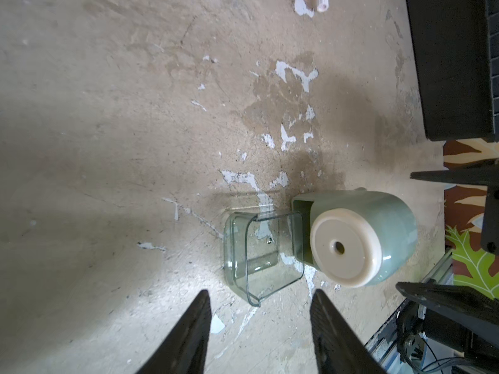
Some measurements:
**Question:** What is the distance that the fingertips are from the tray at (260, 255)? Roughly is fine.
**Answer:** 79mm

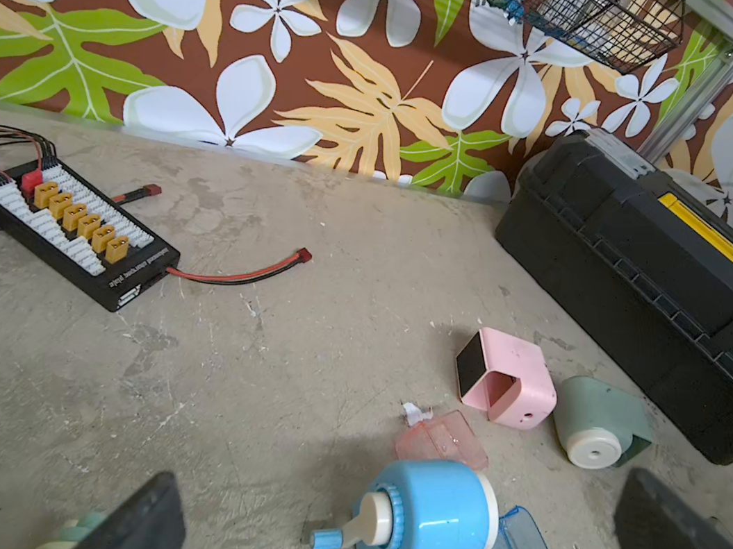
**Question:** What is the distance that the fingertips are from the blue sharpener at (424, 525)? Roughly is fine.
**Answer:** 195mm

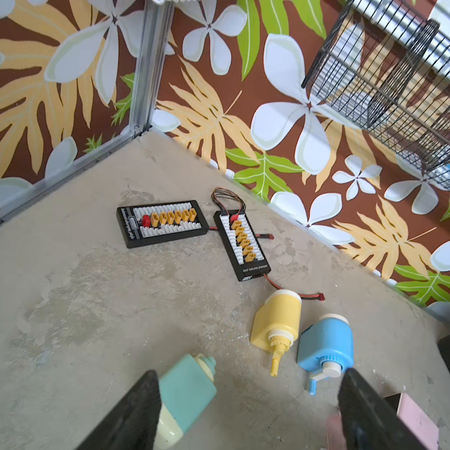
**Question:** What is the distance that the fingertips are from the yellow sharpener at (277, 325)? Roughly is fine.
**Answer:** 283mm

